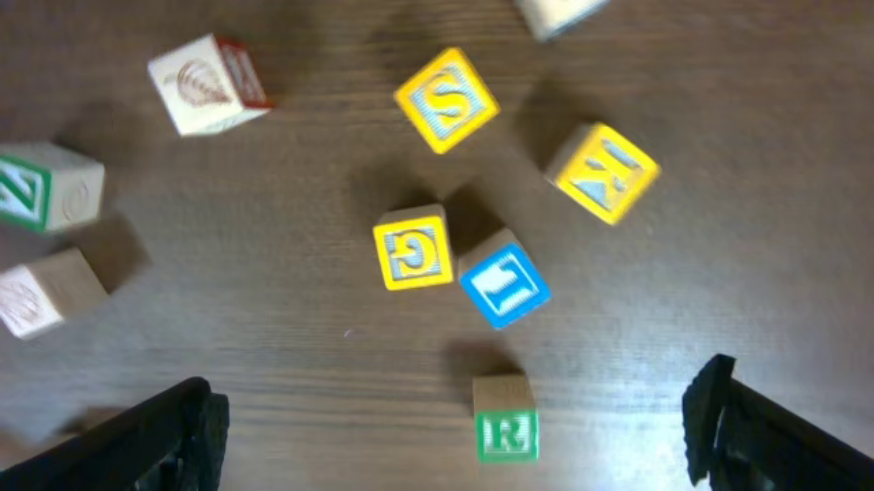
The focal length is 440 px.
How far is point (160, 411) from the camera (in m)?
0.074
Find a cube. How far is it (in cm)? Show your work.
Position in the image: (602, 171)
Edges: (578, 202), (626, 141)
Size in the image = √((626 - 578)² + (202 - 141)²) = 78 px
Actual size ≈ 3.0 cm
Depth = focal length × actual size / size in the image = 440 × 3.0 / 78 = 16.9 cm
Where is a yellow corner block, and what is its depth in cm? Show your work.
Position in the image: (411, 239)
Edges: (379, 259), (448, 247)
Size in the image = √((448 - 379)² + (259 - 247)²) = 70 px
Actual size ≈ 3.0 cm
Depth = focal length × actual size / size in the image = 440 × 3.0 / 70 = 18.9 cm
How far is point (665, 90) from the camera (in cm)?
19.7
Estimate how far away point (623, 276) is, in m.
0.221
